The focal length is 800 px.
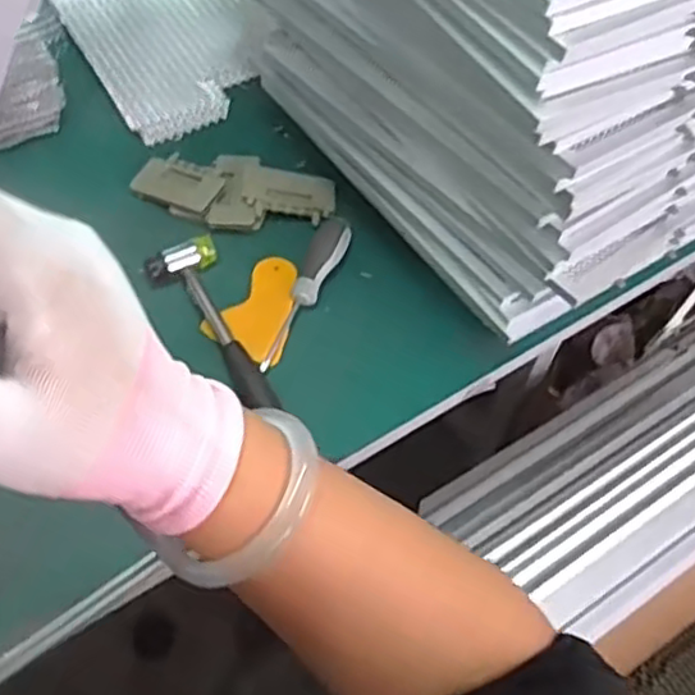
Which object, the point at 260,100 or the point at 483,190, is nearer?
the point at 483,190

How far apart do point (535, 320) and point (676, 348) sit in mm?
361

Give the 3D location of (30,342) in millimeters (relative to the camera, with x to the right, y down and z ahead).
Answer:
(-93, -2, 226)

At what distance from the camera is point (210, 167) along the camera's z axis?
28.52 inches

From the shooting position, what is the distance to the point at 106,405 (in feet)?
0.812

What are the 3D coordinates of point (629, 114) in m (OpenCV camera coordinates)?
(0.162, -0.136, 0.485)

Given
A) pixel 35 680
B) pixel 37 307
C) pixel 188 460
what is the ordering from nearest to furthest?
pixel 37 307
pixel 188 460
pixel 35 680

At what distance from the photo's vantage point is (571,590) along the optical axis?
0.699 metres

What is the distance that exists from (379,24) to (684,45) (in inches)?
8.14

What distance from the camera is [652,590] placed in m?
0.729

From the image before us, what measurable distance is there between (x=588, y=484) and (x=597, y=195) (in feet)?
1.114

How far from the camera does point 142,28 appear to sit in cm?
84.9

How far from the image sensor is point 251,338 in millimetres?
640

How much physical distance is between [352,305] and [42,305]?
0.482 m

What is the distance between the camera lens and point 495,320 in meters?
0.592

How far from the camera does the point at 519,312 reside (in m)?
0.581

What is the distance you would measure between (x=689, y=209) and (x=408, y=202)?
0.193 m

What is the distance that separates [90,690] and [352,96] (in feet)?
3.081

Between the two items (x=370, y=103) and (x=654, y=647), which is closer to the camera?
(x=370, y=103)

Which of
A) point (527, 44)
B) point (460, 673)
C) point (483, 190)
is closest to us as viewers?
point (460, 673)

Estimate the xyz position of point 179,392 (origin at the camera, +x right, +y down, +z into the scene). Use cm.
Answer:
(-6.1, 1.6, 28.4)

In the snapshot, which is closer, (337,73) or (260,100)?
(337,73)

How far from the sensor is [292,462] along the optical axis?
309 mm
